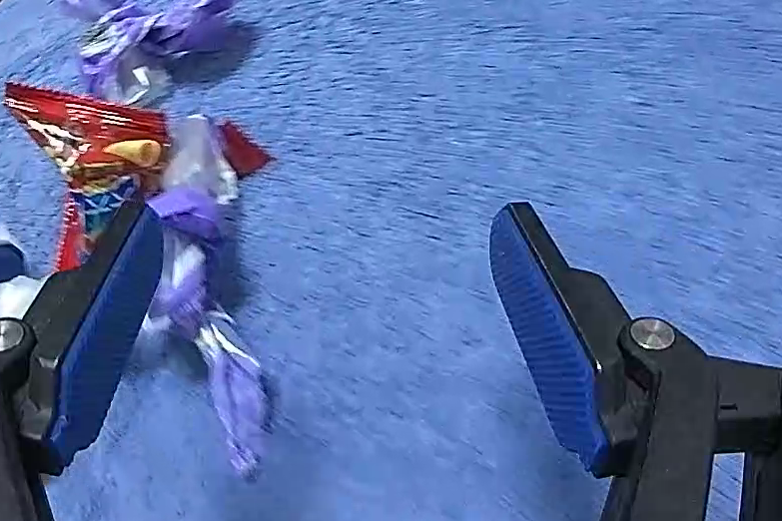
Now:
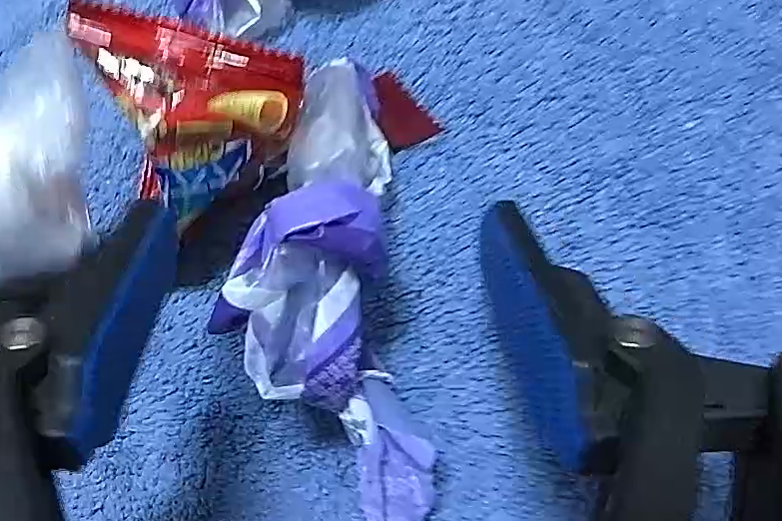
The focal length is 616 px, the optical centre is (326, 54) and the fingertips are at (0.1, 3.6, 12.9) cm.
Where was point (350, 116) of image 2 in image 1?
[201, 151]
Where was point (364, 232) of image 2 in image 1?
[204, 220]
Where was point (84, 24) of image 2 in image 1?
[16, 99]
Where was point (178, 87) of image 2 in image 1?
[84, 141]
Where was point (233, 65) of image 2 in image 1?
[120, 124]
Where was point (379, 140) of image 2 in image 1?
[227, 169]
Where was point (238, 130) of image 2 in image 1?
[127, 166]
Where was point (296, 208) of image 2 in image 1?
[159, 208]
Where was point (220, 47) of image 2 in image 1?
[110, 112]
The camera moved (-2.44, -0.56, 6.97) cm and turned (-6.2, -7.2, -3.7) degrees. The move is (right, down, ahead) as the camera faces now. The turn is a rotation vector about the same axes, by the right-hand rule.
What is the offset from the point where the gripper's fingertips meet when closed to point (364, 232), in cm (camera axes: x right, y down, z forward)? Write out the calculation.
Match in image 1: (204, 220)
Lens distortion: too large to triangulate
Estimated depth ≈ 11.5 cm
Right of the camera = (x - centre x) × depth / focal length = (364 - 326) × 11.5 / 616 = 0.7 cm
Down from the camera = (y - centre y) × depth / focal length = (232 - 54) × 11.5 / 616 = 3.3 cm
Offset = (right, down, depth) - fingertips = (0.7, 3.3, 11.5) - (0.1, 3.6, 12.9) = (0.6, -0.3, -1.4) cm
Is that point where the fingertips would close? yes
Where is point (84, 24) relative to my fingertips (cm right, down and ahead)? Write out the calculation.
Match in image 1: (16, 99)
Lens distortion: too large to triangulate
Estimated depth ≈ 14.8 cm
Right of the camera ≈ -6.2 cm
Down from the camera ≈ -0.8 cm
Offset = (right, down, depth) - fingertips = (-6.2, -0.8, 14.8) - (0.1, 3.6, 12.9) = (-6.3, -4.4, 1.9) cm
Is that point where the fingertips would close? no
